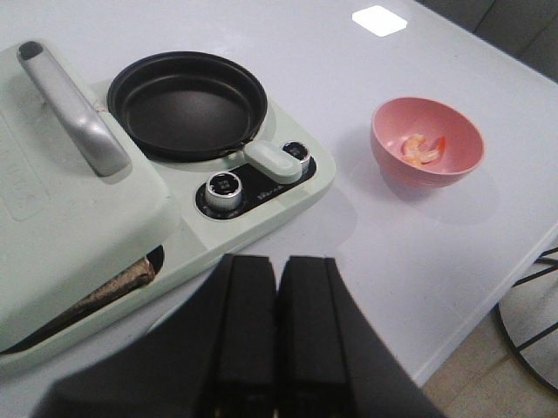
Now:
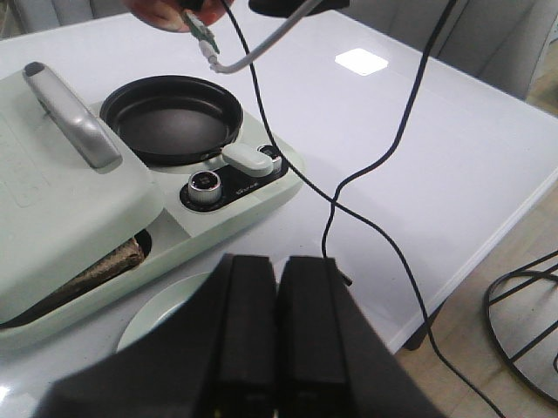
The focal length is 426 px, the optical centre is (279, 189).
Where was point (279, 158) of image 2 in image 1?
[307, 158]
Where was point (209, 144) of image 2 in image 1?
[229, 138]
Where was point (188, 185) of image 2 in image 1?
[205, 187]
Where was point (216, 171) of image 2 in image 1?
[236, 170]
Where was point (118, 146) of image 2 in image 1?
[127, 149]
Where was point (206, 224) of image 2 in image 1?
[224, 234]
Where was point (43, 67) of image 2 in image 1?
[41, 49]
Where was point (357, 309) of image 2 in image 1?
on the gripper
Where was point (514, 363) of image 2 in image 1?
[521, 352]
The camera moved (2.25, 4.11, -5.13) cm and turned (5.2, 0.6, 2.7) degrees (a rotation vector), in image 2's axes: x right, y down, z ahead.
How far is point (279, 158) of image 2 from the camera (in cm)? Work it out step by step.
Match in image 1: (307, 158)
Lens distortion: small
Without the rotation = (307, 158) rotated by (-5.2, -0.6, -2.7) degrees = (302, 196)
Disparity in y = 196 − 158 = 38 px
Pixels from centre = 196 − 189 = 7 px
Depth = (focal length × move down − pixels from centre × move ahead) ÷ disparity = (426 × 4.11 − 7 × (-5.13)) ÷ 38 = (1750.86 − (-35.91)) ÷ 38 = 1786.77 ÷ 38 = 47.0 cm
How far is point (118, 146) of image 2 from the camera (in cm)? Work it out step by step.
Match in image 1: (127, 149)
Lens distortion: small
Without the rotation = (127, 149) rotated by (-5.2, -0.6, -2.7) degrees = (122, 195)
Disparity in y = 195 − 146 = 49 px
Pixels from centre = 195 − 189 = 6 px
Depth = (focal length × move down − pixels from centre × move ahead) ÷ disparity = (426 × 4.11 − 6 × (-5.13)) ÷ 49 = (1750.86 − (-30.78)) ÷ 49 = 1781.64 ÷ 49 = 36.4 cm
